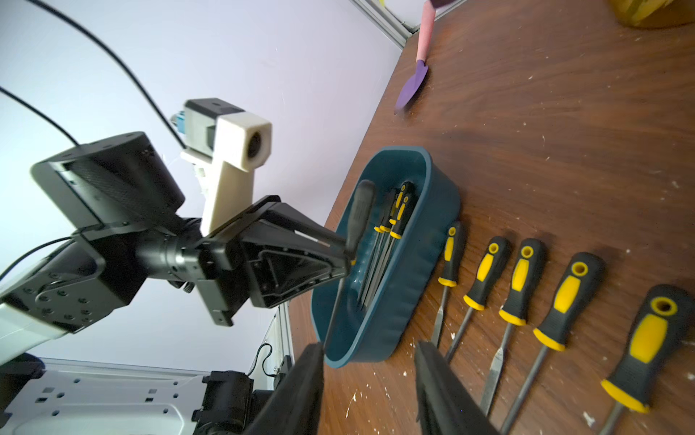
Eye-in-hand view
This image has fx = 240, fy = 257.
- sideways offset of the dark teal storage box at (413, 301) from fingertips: 57 mm right
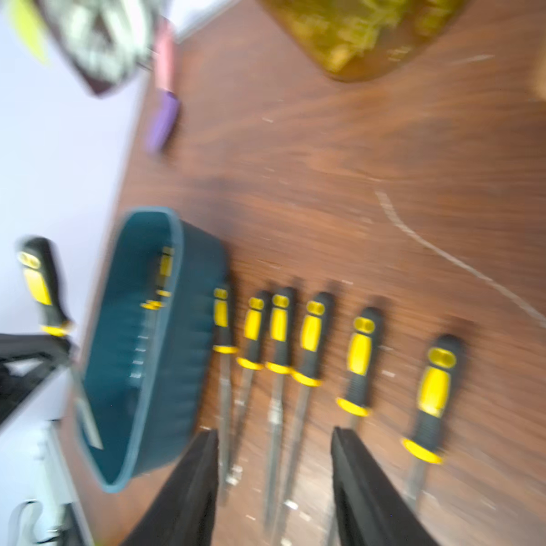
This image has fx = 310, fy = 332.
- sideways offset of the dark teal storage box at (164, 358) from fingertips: 89 mm left
